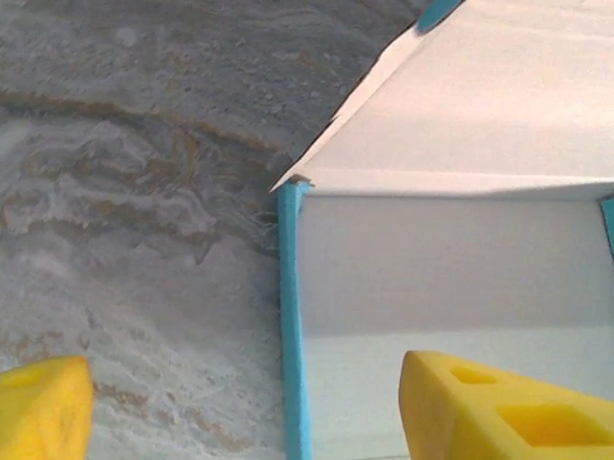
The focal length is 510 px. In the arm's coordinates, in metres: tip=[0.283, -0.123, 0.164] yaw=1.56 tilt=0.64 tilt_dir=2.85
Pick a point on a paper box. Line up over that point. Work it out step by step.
Paper box: at (455, 223)
Spot straight below the gripper: (179, 317)
Offset right in the picture ≈ 0.146 m
Offset up in the picture ≈ 0.048 m
Picture right, in the arm's axes = (cos(yaw), sin(yaw)) = (cos(1.56), sin(1.56)) = (0.011, 1.000)
Picture up, in the arm's axes = (-sin(yaw), cos(yaw)) = (-1.000, 0.011)
Move = offset right × picture right + offset up × picture up = 0.146 × (0.011, 1.000) + 0.048 × (-1.000, 0.011) = (-0.046, 0.147) m
New position = tip + move = (0.283, -0.123) + (-0.046, 0.147) = (0.237, 0.024) m
Length of the move = √((-0.046)² + 0.147²) = 0.154 m
Lined up already (within 0.02 m)? 0.154 ≥ 0.02, so no
